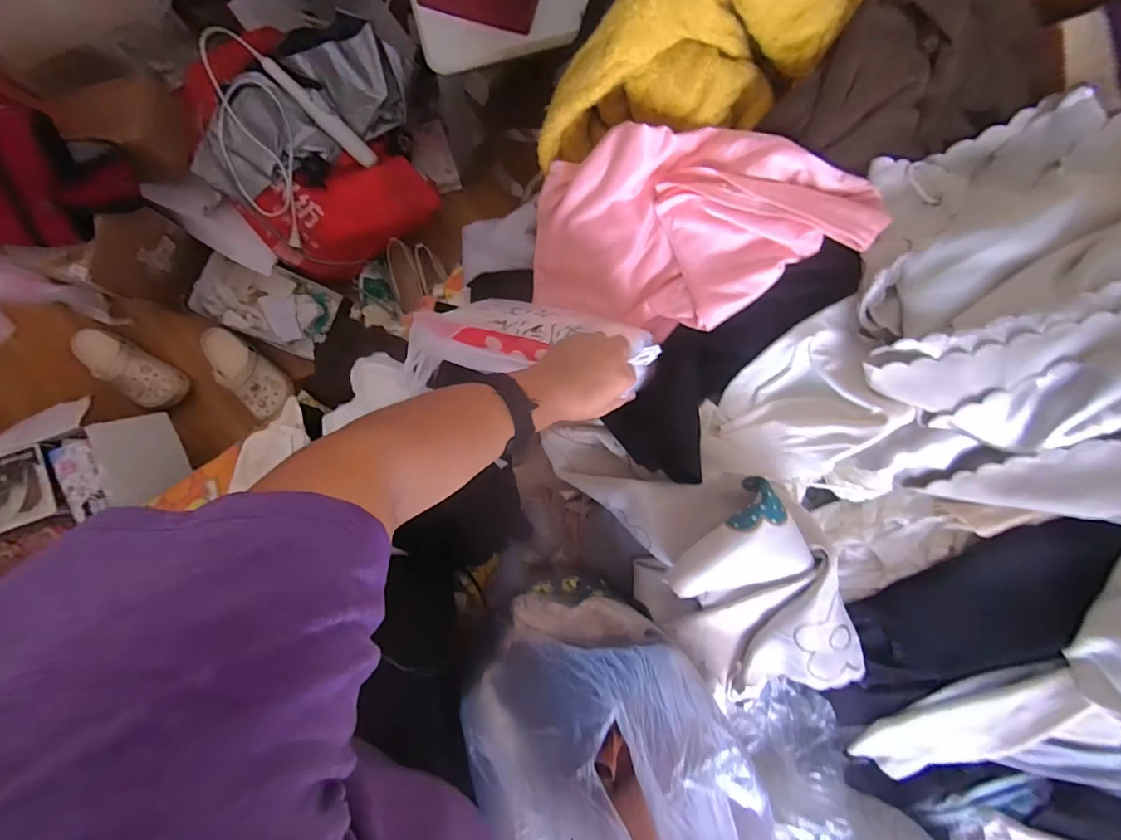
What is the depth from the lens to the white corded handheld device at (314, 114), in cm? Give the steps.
Opposite edges: (223, 27), (363, 166)
Real span across the line of sight ≈ 38.1 cm
Span in pixels = sqrt((363 - 223)^2 + (166 - 27)^2) = 197 px
Focal length ≈ 480 px
Distance from the camera = focal length * real span / span in pixels = 480 * 38.1 / 197 = 92.8 cm
